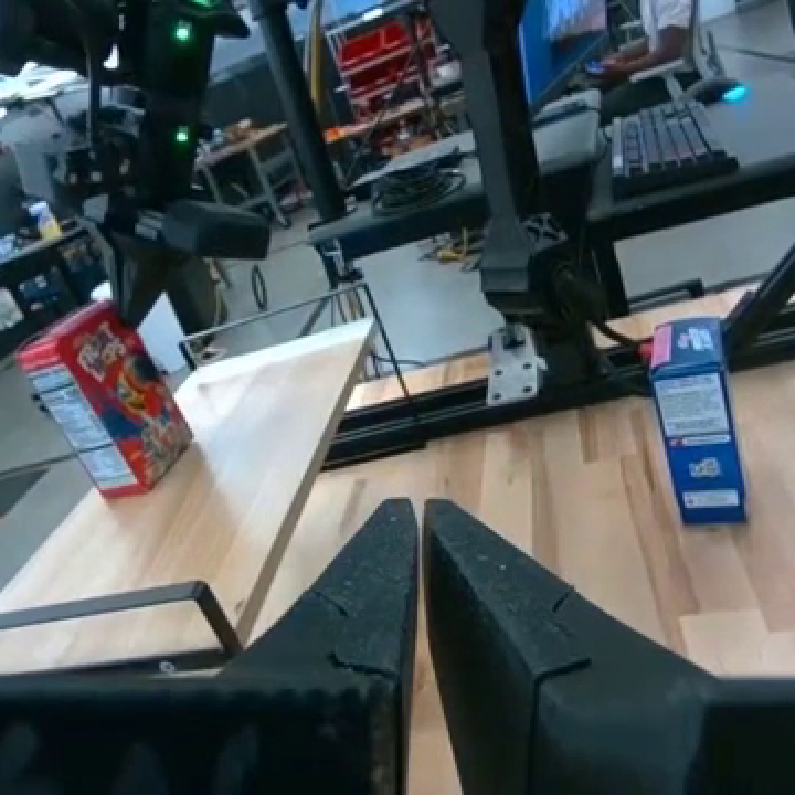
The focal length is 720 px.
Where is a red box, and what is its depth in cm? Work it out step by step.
Location: (89, 365)
Endpoints: (61, 320), (156, 479)
Apparent span = sqrt((156 - 61)^2 + (479 - 320)^2) = 185 px
True span ≈ 12.6 cm
Distance from the camera = focal length * true span / apparent span = 720 * 12.6 / 185 = 49.0 cm
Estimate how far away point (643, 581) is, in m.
0.460
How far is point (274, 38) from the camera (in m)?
1.066
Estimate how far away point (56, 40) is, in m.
0.399
